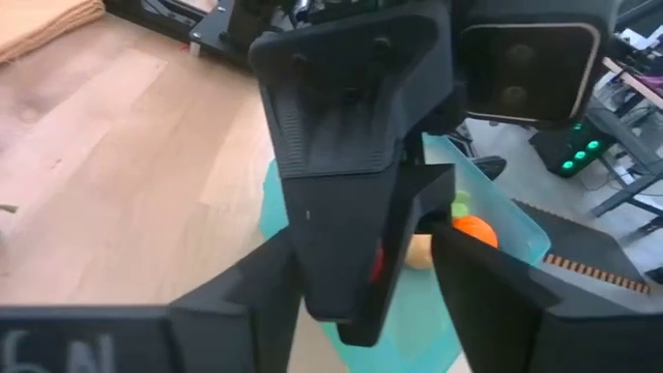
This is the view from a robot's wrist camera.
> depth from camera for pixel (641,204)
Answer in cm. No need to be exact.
268 centimetres
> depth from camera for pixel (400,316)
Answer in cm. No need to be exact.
30 centimetres
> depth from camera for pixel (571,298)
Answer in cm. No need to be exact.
6 centimetres
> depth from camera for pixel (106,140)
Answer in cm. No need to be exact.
29 centimetres
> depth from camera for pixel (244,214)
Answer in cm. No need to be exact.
30 centimetres
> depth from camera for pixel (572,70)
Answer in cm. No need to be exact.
12 centimetres
